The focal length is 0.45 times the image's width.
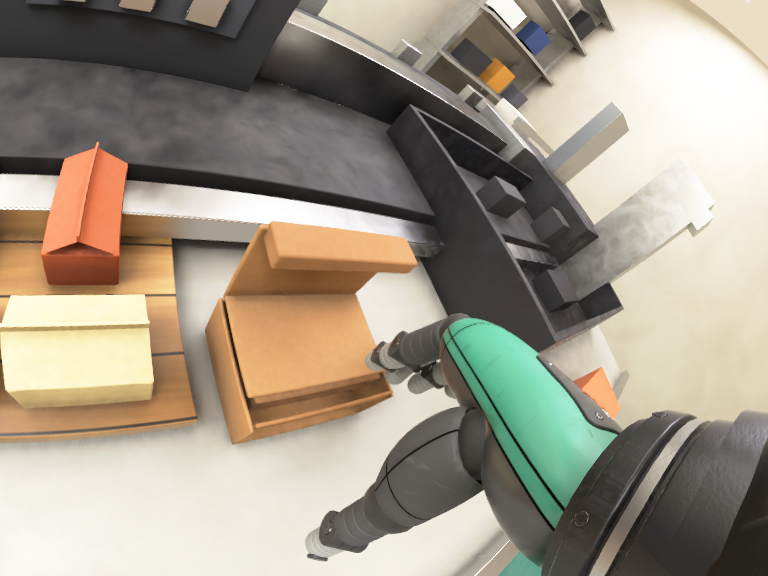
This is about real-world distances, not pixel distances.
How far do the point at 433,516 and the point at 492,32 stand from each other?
3382 mm

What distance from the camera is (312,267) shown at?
0.664 feet

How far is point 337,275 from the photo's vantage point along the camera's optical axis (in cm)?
27.2

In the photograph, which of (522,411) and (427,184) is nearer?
(522,411)

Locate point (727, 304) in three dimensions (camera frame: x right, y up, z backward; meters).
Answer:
(2.436, -0.117, -1.610)

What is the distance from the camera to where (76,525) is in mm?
123

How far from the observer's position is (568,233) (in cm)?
84.0

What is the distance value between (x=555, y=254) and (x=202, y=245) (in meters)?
0.868

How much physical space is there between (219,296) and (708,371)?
293.3cm

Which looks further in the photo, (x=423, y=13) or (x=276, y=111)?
(x=423, y=13)

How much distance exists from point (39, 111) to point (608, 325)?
9.893 ft

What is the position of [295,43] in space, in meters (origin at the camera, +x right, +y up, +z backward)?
(-0.127, 0.350, -0.403)

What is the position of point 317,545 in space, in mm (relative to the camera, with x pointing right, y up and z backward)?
(-29, -114, -123)

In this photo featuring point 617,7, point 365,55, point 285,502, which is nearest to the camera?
point 285,502

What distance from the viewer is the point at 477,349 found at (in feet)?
0.364

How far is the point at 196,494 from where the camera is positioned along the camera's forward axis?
0.632 ft

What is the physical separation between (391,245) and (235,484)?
21.4 cm

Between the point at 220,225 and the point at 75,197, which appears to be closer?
the point at 75,197

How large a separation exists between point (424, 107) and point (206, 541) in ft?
2.326

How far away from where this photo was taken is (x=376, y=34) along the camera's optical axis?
7.046ft

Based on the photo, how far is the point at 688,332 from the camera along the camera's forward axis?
1839 mm

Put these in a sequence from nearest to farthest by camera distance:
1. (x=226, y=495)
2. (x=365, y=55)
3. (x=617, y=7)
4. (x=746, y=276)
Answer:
(x=226, y=495), (x=365, y=55), (x=746, y=276), (x=617, y=7)

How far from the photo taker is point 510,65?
2.784 meters
